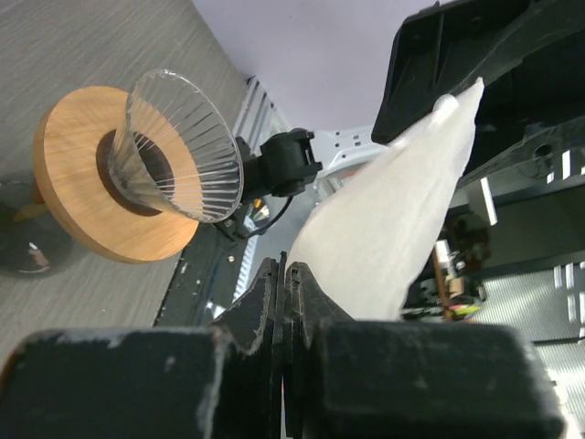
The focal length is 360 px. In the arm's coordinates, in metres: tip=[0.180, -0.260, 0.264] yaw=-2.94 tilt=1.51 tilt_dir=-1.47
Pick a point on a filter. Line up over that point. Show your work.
Filter: at (393, 219)
Where the gripper would land: (285, 265)
Error right in the image ~ 0.012 m
Error up in the image ~ 0.014 m
Image right, in the arm's axes = (cos(yaw), sin(yaw)) = (cos(-2.94), sin(-2.94)) = (-0.980, -0.200)
Image up, in the arm's axes = (-sin(yaw), cos(yaw)) = (0.200, -0.980)
Move = error right * image right + error up * image up = 0.012 * (-0.980, -0.200) + 0.014 * (0.200, -0.980) = (-0.009, -0.016) m
Goal = tip + move = (0.180, -0.260) + (-0.009, -0.016) = (0.171, -0.276) m
Length of the move = sqrt((-0.009)**2 + (-0.016)**2) = 0.018 m
Lined up before the move (within 0.02 m)? 0.018 < 0.02, so yes
